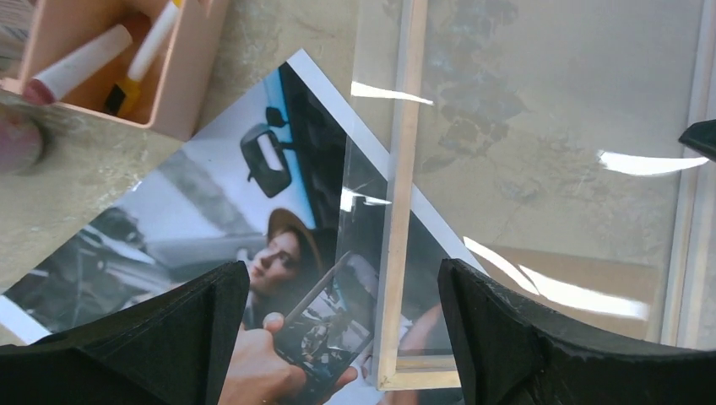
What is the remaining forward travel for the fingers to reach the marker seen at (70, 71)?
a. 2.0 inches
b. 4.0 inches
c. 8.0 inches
b
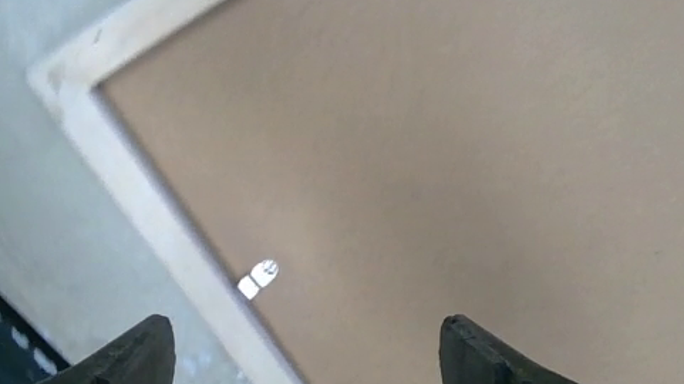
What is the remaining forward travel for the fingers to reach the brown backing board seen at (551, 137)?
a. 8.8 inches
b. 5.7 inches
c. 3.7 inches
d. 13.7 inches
c
